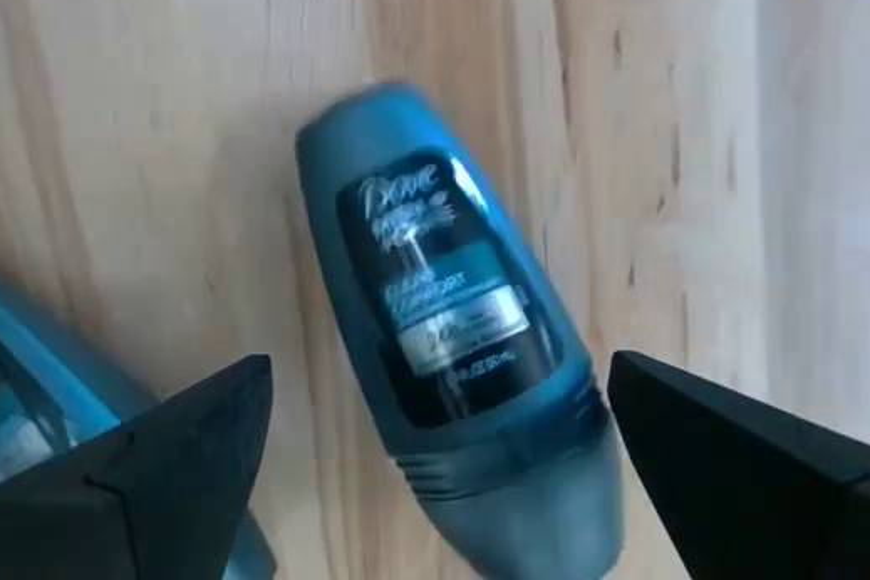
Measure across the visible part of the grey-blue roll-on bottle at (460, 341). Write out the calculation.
True span ≈ 4.0 cm
Edges: (360, 382), (559, 301)
Span in pixels = sqrt((559 - 360)^2 + (382 - 301)^2) = 215 px
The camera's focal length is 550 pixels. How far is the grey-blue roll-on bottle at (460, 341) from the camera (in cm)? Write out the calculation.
Distance from the camera = focal length * true span / span in pixels = 550 * 4.0 / 215 = 10.2 cm
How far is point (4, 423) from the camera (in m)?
0.108
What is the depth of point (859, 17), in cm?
12.2
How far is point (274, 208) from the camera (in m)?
0.130
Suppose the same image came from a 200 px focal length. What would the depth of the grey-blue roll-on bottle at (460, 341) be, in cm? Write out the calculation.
Distance from the camera = focal length * true span / span in pixels = 200 * 4.0 / 215 = 3.7 cm
